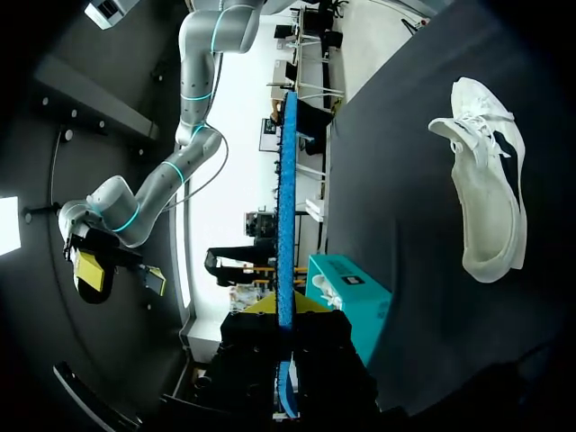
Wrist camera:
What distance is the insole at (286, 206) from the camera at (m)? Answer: Close to 0.06 metres.
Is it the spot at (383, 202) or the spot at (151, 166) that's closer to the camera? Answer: The spot at (383, 202) is closer.
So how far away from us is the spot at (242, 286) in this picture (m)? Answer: 3.36 metres.
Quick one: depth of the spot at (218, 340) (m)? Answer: 2.79 metres or so.
